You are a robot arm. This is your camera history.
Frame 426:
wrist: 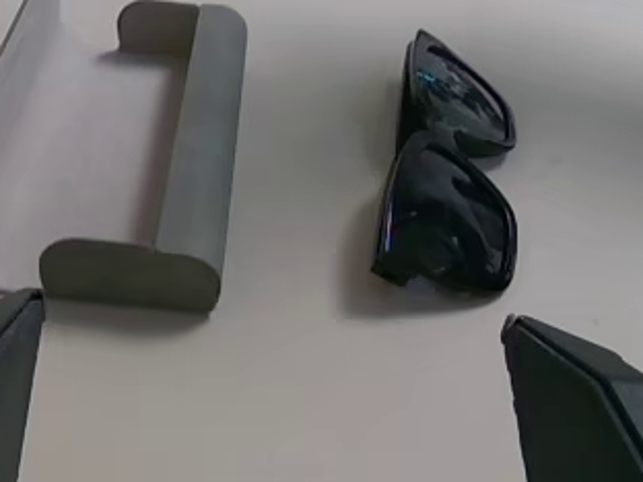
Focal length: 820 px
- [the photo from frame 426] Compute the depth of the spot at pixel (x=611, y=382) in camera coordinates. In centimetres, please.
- Close to 10.3 cm.
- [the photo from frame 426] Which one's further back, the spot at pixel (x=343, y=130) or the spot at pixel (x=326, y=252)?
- I think the spot at pixel (x=343, y=130).
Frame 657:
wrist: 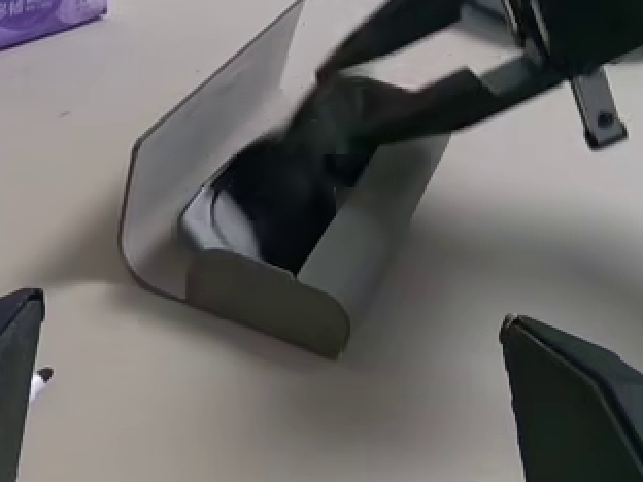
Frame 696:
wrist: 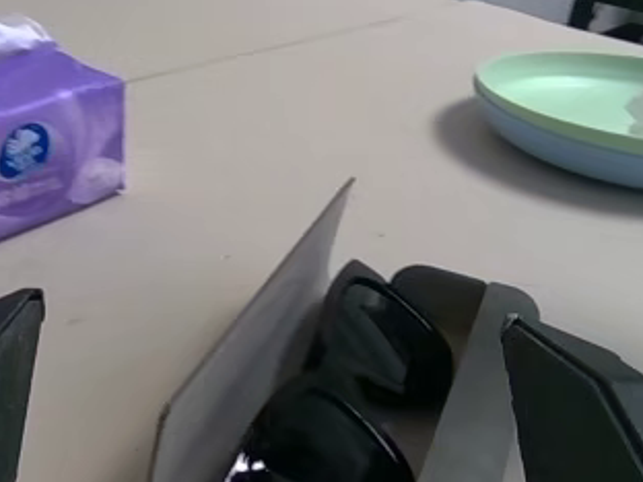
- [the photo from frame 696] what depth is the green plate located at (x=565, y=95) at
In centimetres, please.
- Around 57.4 cm.
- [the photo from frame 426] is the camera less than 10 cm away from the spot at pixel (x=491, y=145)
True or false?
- False.
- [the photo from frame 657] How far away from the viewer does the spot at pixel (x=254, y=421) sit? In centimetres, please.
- Its depth is about 24.5 cm.
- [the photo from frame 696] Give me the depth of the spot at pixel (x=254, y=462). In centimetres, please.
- That's 22.2 cm.
